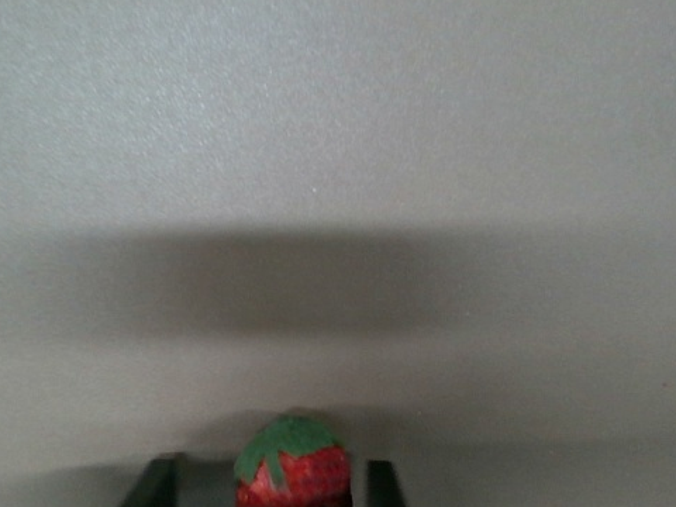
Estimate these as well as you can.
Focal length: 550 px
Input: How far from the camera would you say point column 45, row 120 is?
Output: 12.9cm
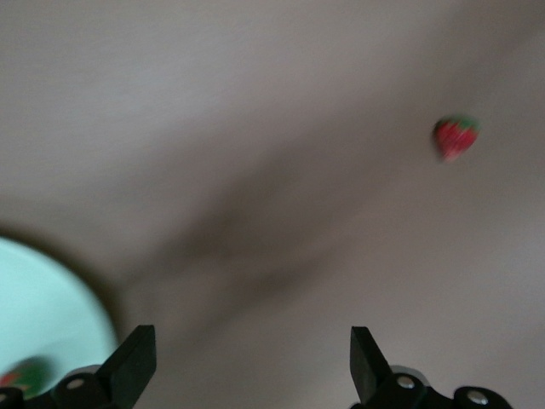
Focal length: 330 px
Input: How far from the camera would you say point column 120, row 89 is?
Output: 22.1cm
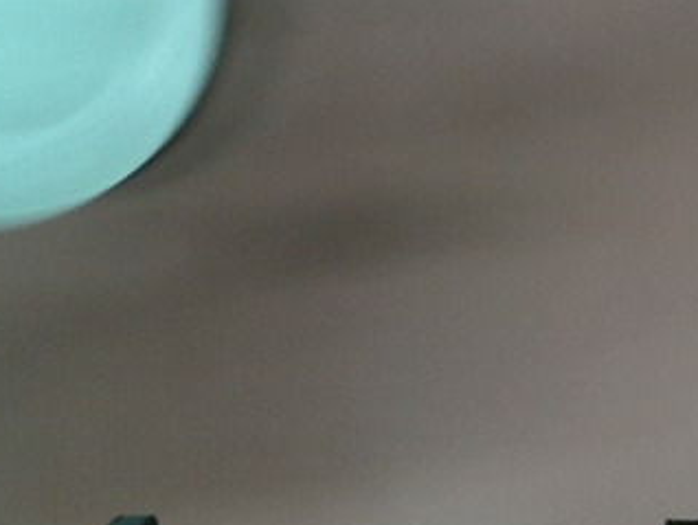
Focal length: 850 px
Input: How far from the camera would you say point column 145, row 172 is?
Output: 39.4cm
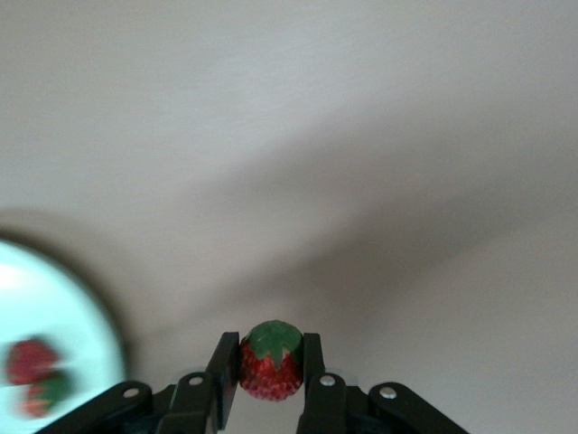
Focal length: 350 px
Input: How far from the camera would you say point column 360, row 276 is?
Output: 24.3cm
